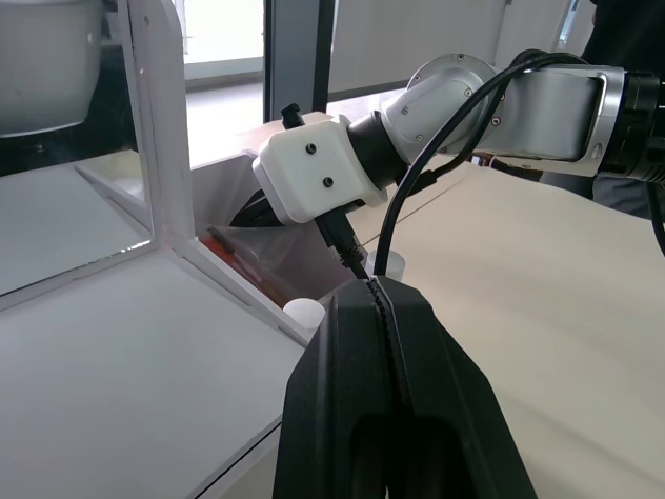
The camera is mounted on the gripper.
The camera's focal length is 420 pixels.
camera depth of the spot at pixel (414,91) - 9.7 inches
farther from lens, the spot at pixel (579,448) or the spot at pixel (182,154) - the spot at pixel (579,448)
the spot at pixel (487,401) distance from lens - 2.5 inches
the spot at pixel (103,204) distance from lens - 9.6 inches
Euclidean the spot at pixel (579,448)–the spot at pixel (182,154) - 12.5 inches
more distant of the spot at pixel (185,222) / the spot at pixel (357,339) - the spot at pixel (185,222)
